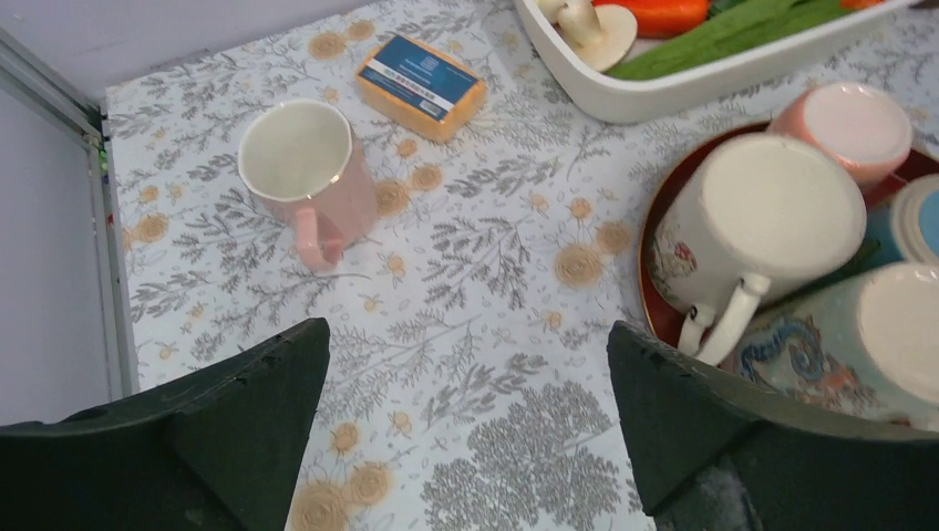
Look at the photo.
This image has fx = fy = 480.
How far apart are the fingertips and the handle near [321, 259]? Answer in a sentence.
I estimate 8.0 in.
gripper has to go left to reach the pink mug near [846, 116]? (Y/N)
N
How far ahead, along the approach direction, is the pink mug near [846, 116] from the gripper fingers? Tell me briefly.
8.7 in or so.
